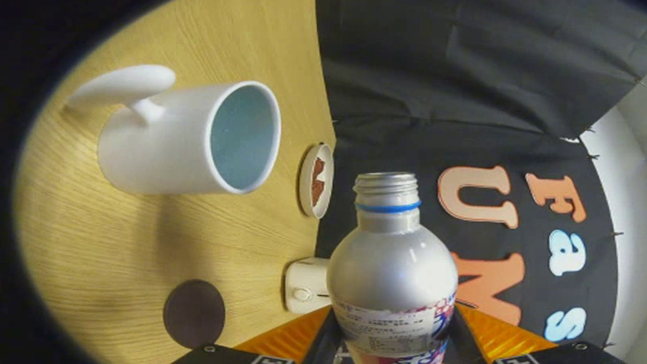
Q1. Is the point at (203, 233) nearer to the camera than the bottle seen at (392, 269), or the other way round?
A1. bottle seen at (392, 269)

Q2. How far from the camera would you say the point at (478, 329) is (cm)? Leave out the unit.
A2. 8

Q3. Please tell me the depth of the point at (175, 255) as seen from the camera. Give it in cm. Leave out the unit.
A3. 19

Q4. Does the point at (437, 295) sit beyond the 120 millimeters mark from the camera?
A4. Nope.

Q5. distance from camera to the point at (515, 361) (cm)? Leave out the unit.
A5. 5

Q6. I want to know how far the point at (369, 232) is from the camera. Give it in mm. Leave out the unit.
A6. 108

